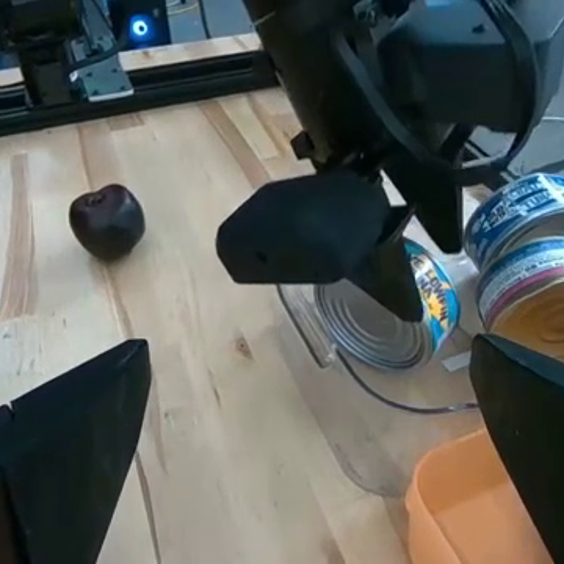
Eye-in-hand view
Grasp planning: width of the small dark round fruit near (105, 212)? 0.053 m
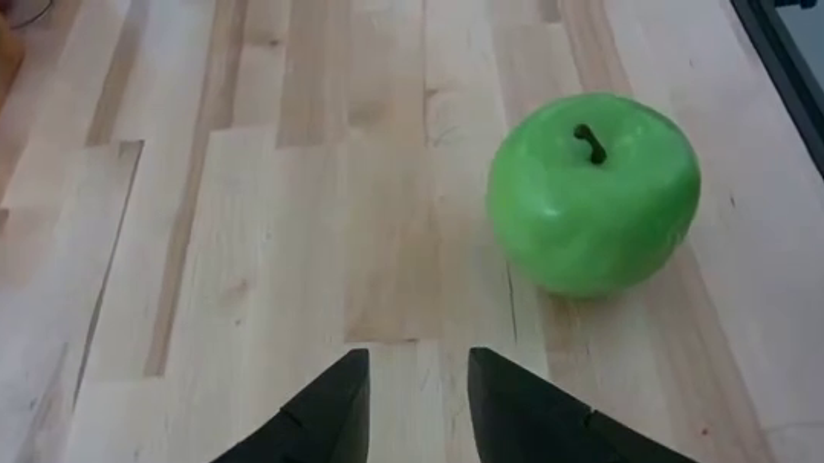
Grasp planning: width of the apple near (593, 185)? 0.074 m
